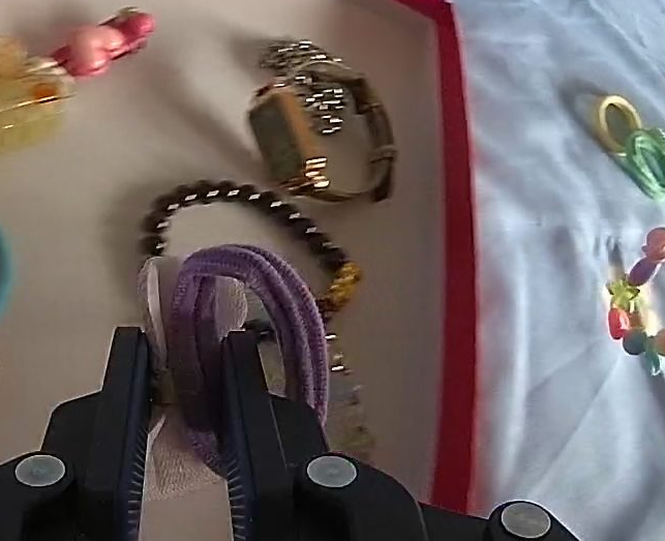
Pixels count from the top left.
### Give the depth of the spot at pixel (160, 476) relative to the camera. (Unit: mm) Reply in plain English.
The range from the camera to the spot at pixel (160, 476) is 119 millimeters.

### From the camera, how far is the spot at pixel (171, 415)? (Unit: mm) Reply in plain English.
Measured from the camera, the spot at pixel (171, 415) is 114 millimeters away.

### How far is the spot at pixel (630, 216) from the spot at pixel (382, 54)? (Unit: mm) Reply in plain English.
The estimated distance from the spot at pixel (382, 54) to the spot at pixel (630, 216) is 162 millimeters.

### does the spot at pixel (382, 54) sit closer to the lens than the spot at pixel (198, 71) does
no

